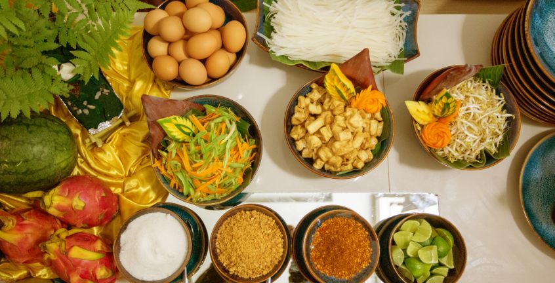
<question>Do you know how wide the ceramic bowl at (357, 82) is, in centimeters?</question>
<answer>Something like 20.2 cm.</answer>
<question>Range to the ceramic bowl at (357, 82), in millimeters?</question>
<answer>That's 794 mm.</answer>
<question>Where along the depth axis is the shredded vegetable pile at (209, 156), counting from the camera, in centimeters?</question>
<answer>That's 76.2 cm.</answer>
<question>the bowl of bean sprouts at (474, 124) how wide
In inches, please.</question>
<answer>7.9 in or so.</answer>
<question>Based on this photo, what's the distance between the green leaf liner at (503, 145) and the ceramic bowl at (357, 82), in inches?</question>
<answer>Close to 11.8 in.</answer>
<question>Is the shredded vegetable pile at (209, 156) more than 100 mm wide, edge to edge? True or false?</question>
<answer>True.</answer>
